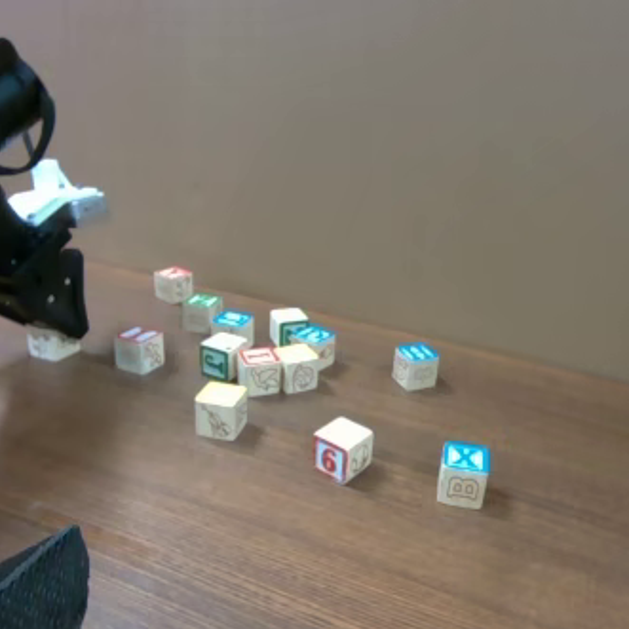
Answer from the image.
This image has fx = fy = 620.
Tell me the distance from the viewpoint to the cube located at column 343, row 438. ~41.3 cm
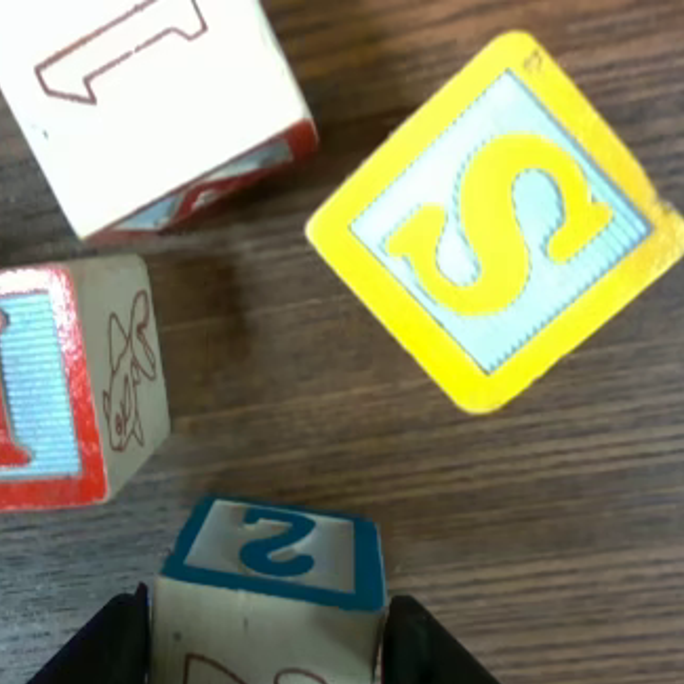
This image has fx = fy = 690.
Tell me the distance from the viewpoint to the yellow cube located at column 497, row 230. ~7.1 cm
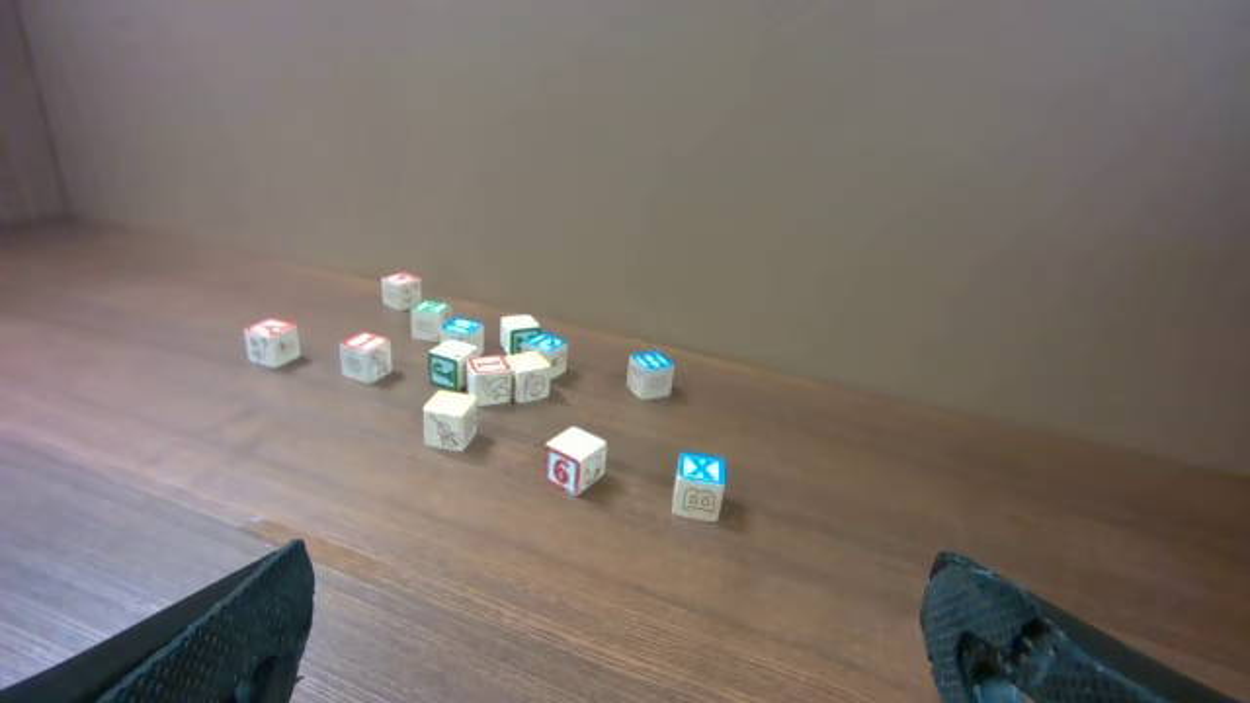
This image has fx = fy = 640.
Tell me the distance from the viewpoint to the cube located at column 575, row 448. ~41.4 cm
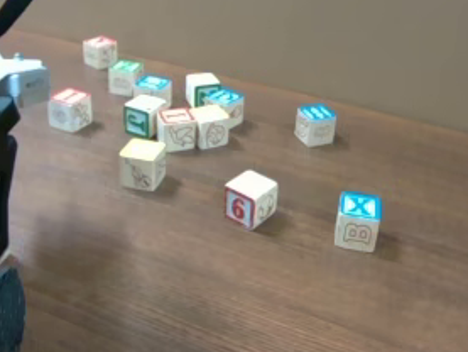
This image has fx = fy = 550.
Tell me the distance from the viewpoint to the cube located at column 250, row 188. ~41.3 cm
